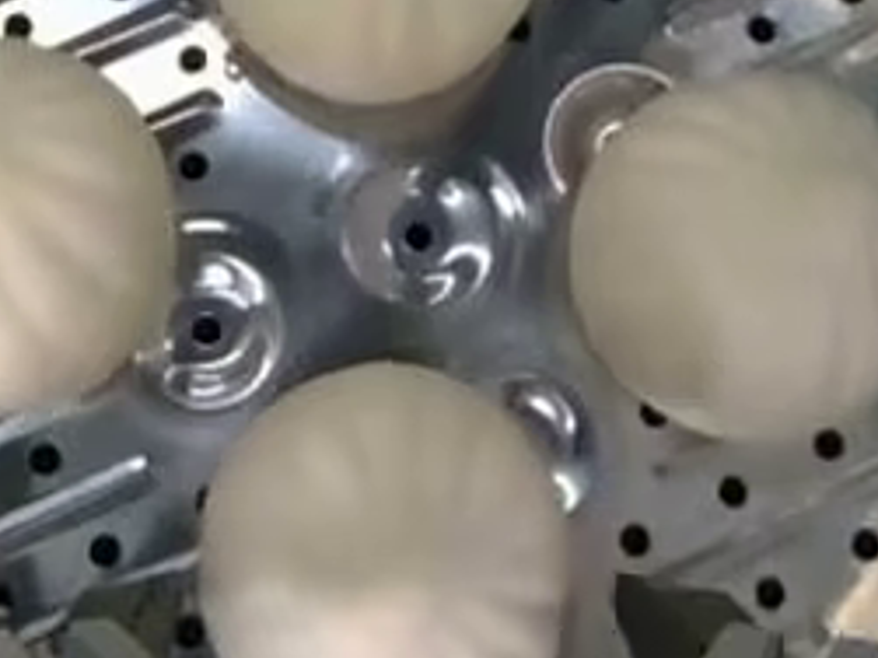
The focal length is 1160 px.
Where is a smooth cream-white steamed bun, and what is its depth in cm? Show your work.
Pixel: (760, 222)
Edge pixels: (757, 75), (757, 439)
Size in the image = 439 − 75 = 364 px
Real size ≈ 7.3 cm
Distance from the camera = focal length × real size / size in the image = 1160 × 7.3 / 364 = 23.3 cm
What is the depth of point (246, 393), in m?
0.25
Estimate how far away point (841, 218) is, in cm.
21.7
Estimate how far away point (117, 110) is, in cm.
22.7
